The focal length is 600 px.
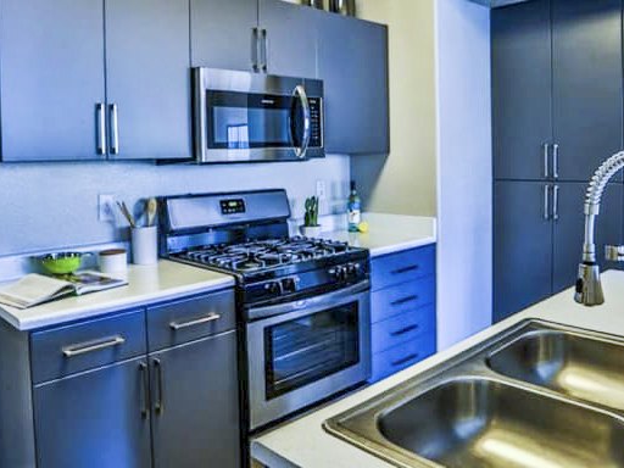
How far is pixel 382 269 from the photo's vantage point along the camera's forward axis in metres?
3.02

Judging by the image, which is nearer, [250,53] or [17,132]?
[17,132]

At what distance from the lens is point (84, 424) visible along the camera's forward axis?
1928 mm

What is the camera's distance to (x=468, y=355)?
1.44 meters

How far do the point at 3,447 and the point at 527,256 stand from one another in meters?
2.91

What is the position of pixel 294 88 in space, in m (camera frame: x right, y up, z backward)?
(-0.09, 0.71, -2.94)

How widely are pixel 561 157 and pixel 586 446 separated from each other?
2583mm

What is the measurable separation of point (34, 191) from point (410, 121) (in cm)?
202

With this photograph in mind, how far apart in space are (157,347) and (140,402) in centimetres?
19

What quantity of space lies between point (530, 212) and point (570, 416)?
259 centimetres

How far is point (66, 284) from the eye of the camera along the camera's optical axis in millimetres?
2040

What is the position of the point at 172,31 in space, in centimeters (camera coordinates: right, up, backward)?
(-57, 83, -247)

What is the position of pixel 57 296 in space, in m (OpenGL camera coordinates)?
(-0.84, -0.21, -1.98)

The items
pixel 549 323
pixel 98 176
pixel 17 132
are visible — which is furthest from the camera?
pixel 98 176

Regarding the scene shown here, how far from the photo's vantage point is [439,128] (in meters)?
3.34

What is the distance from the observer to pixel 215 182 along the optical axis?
9.95ft

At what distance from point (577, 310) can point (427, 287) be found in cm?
151

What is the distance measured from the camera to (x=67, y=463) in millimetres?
1899

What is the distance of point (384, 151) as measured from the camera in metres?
3.53

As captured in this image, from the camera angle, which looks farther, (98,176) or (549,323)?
(98,176)

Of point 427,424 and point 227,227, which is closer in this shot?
point 427,424

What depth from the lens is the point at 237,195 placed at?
121 inches

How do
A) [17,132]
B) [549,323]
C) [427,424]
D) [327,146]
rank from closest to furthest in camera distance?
[427,424]
[549,323]
[17,132]
[327,146]
